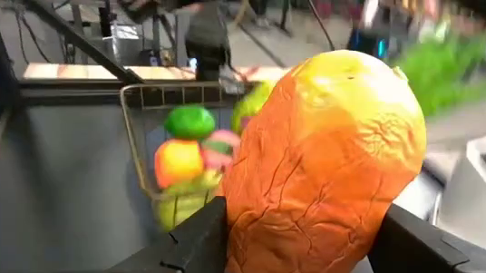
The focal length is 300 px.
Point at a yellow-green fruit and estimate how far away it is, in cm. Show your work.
Location: (190, 194)
Edge pixels: (159, 216), (221, 173)
Size in pixels = √((221 − 159)² + (216 − 173)²) = 75 px
Physical size ≈ 8.5 cm
Depth = focal length × physical size ÷ size in pixels = 300 × 8.5 ÷ 75 = 34.0 cm
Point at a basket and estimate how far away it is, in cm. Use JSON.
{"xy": [148, 100], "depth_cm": 59.2}
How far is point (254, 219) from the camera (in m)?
0.085
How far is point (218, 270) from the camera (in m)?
0.085
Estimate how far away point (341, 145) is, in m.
0.076
